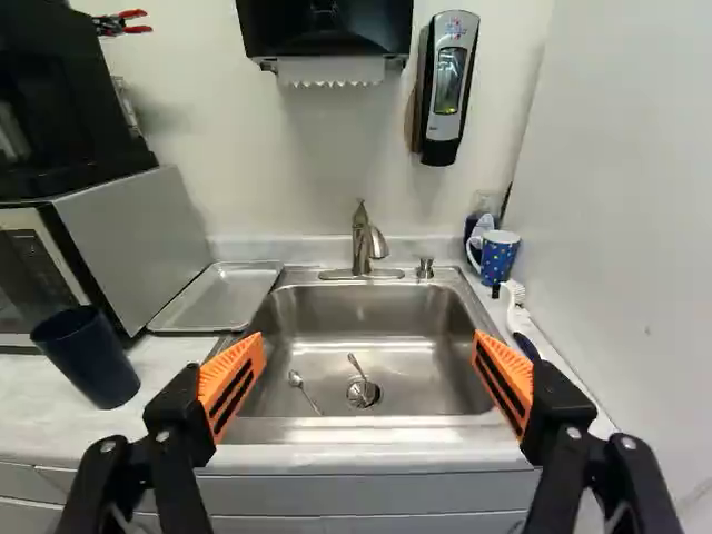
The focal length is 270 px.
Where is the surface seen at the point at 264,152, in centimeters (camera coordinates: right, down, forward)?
(-29.1, -35.9, 74.5)

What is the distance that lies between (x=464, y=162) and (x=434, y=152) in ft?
0.477

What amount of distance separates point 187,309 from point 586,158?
937 millimetres

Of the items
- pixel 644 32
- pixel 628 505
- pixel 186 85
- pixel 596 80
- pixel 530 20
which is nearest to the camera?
pixel 628 505

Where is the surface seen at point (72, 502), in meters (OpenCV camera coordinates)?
(-0.095, 0.072, 0.080)

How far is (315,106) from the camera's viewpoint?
690 mm

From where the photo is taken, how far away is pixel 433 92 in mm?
597

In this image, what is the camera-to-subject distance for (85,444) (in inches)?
16.03

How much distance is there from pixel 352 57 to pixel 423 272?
54.1 cm

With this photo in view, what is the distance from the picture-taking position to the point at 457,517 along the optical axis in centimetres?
48.6

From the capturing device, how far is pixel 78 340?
14.94 inches

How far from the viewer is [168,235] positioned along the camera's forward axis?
0.662m

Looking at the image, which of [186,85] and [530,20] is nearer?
[530,20]

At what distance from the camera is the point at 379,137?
0.730 metres

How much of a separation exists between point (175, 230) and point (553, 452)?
84.0cm

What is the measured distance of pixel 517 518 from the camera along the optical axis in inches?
19.56

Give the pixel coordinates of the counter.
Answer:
(45, 417)

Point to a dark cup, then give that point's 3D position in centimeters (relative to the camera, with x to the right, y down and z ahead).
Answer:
[89, 362], at (-43.1, 12.7, 40.2)

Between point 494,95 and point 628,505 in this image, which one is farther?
point 494,95
